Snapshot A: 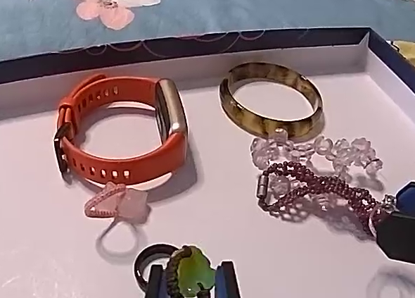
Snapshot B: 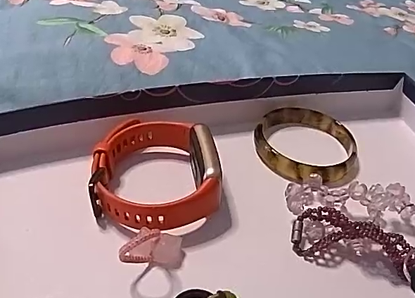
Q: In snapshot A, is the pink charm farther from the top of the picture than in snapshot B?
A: no
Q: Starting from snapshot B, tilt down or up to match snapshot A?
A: down
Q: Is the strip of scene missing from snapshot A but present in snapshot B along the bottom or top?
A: top
